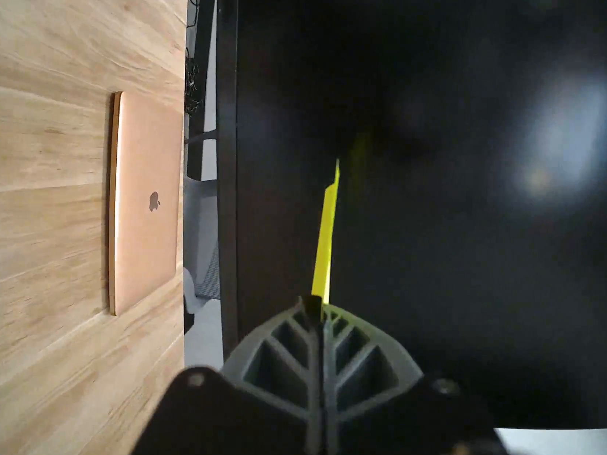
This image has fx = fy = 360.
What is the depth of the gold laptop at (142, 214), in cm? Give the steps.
True span ~ 30.7 cm
Opposite edges: (138, 301), (148, 97)
Span in pixels = sqrt((148 - 138)**2 + (301 - 97)**2) = 204 px
Distance from the camera = focal length * true span / span in pixels = 360 * 30.7 / 204 = 54.2 cm
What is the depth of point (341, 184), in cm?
23.0
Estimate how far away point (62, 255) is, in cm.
36.7
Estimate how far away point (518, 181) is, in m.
0.215
